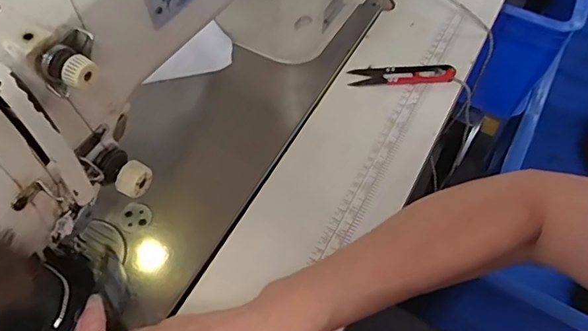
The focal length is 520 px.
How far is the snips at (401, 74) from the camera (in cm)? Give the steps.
Edge pixels: (347, 73), (455, 69)
True size ≈ 10.8 cm
Size in pixels = sqrt((455 - 347)^2 + (73 - 69)^2) = 108 px
Distance from the camera = focal length * true size / size in pixels = 520 * 10.8 / 108 = 52.0 cm
